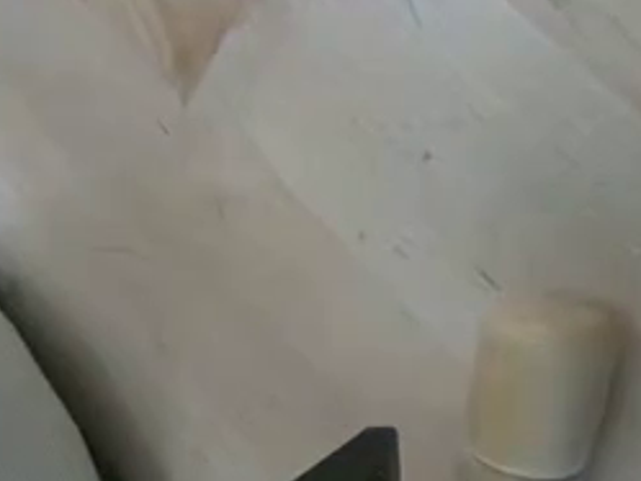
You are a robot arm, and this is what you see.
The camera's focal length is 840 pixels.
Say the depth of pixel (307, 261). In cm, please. Maybe 12.6 centimeters.
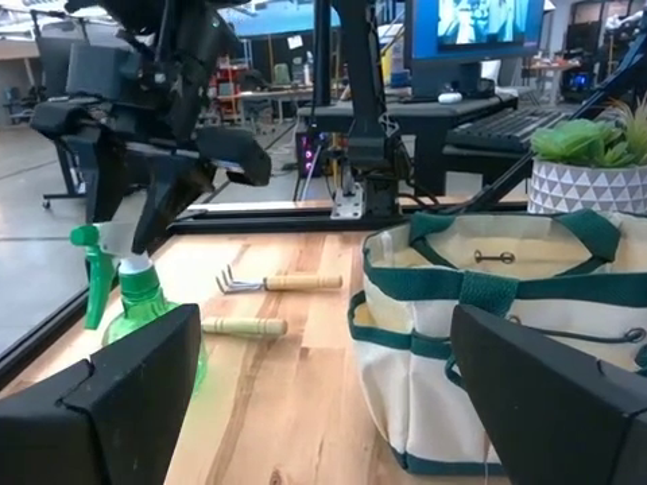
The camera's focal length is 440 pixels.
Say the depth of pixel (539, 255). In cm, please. Maybe 33.4 centimeters.
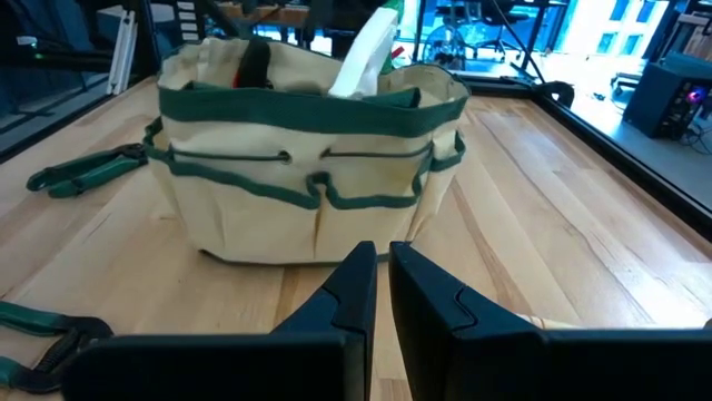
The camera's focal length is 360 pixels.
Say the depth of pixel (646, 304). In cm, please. Maybe 27.4 centimeters.
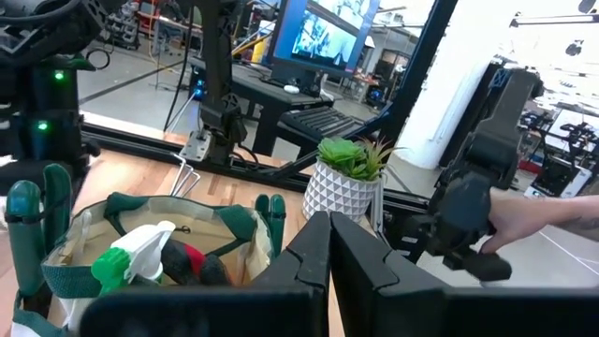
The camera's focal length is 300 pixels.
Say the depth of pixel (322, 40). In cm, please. Maybe 109.0 centimeters.
